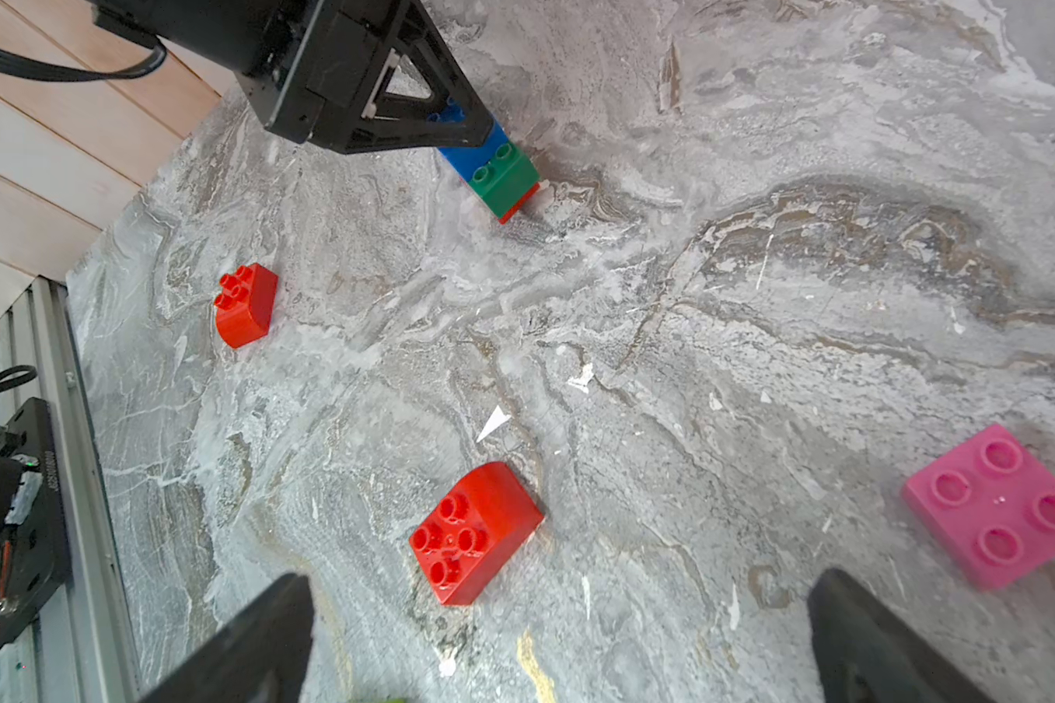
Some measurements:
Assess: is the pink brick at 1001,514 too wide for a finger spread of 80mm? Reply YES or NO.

NO

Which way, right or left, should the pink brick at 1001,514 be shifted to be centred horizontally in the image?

left

